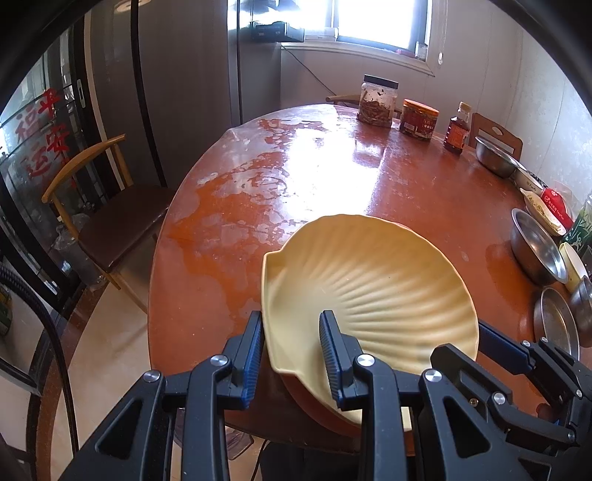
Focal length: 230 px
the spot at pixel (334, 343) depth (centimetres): 9.3
